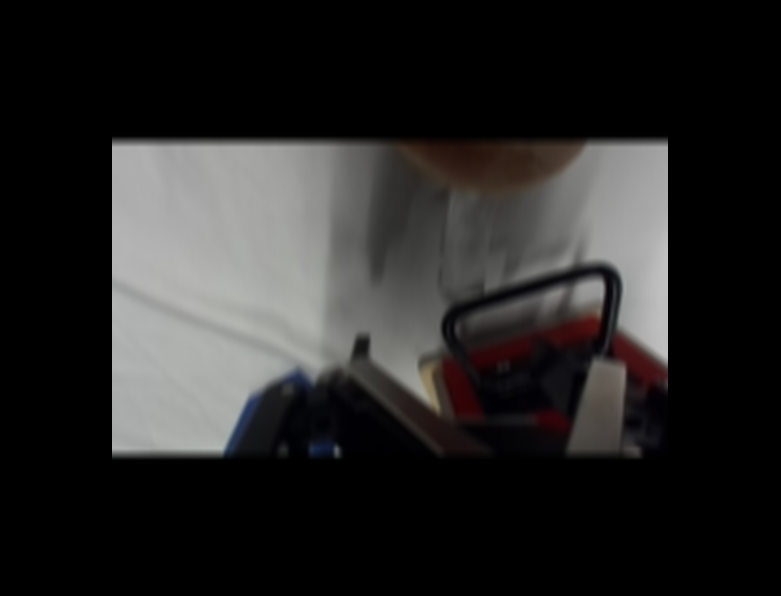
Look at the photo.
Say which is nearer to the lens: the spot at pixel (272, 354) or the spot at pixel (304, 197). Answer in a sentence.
The spot at pixel (304, 197) is nearer the lens.

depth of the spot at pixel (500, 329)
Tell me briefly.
Depth: 23 cm.

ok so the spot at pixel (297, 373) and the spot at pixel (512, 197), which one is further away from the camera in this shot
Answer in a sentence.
The spot at pixel (297, 373) is further.

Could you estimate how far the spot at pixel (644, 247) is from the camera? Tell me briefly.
About 21 cm from the camera.

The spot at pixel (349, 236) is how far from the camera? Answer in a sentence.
Its depth is about 19 cm.

